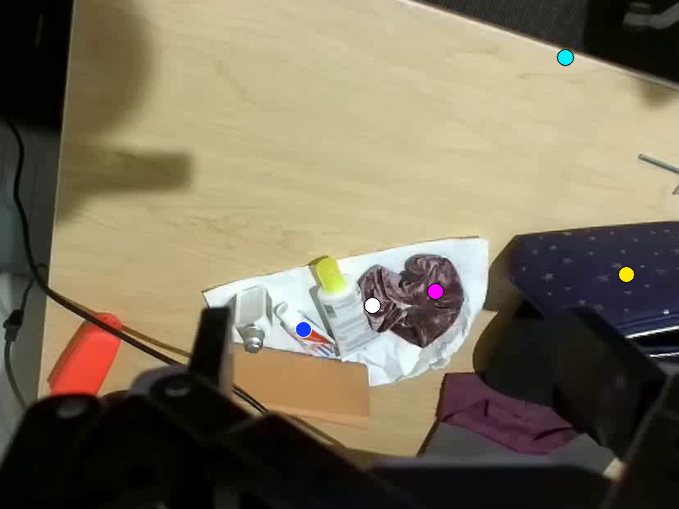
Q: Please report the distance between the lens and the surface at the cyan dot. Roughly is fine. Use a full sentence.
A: The surface at the cyan dot appears at a camera distance of 505 millimetres.
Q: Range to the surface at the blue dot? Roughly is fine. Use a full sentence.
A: The picture puts the surface at the blue dot at a depth of 612 millimetres.
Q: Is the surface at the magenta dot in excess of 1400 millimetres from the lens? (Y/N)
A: N
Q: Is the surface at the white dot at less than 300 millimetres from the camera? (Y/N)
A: N
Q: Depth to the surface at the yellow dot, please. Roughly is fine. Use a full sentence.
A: The distance between the lens and the surface at the yellow dot is 552 millimetres.
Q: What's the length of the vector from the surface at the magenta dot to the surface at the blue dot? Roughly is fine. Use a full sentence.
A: The real-world distance between the surface at the magenta dot and the surface at the blue dot is approximately 136 millimetres.
